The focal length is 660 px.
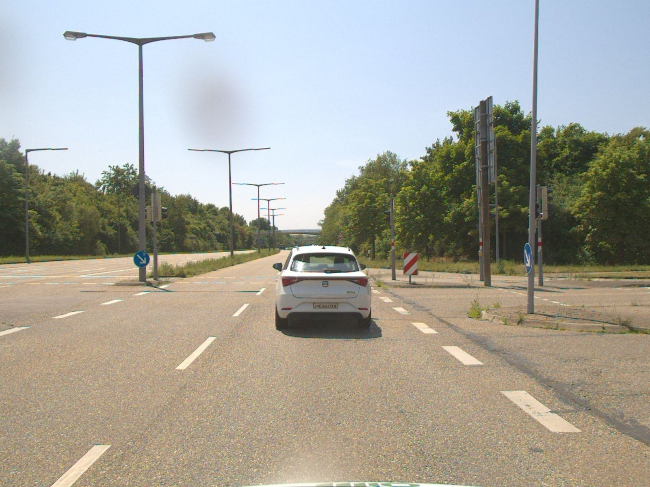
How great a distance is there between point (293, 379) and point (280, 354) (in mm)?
1638

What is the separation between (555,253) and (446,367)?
128 feet

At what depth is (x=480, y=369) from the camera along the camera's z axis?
25.8ft

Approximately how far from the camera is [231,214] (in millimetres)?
54677

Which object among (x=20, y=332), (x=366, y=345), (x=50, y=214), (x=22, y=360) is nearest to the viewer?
(x=22, y=360)

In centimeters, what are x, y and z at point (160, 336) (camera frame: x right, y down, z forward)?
(-270, 145, 1081)

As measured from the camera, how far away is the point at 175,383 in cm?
717

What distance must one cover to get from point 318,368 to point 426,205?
140ft

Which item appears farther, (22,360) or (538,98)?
(538,98)

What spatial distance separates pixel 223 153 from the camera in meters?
54.5

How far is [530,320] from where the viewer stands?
12.3 metres

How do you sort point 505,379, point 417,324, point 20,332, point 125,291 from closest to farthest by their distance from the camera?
point 505,379, point 20,332, point 417,324, point 125,291

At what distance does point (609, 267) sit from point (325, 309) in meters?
30.5

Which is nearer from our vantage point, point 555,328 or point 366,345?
point 366,345

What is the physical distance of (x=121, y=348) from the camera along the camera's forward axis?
958 cm

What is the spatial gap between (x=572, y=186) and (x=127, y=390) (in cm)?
4625

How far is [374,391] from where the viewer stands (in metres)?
6.70

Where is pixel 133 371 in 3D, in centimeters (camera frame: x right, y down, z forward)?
(-227, 145, 782)

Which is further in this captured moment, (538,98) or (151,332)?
(538,98)

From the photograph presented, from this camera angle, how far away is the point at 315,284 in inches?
425

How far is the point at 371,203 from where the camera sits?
57167 mm

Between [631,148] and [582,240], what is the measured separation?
6665 mm

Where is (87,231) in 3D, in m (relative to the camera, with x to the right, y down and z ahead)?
(-27.51, -1.27, 76.18)
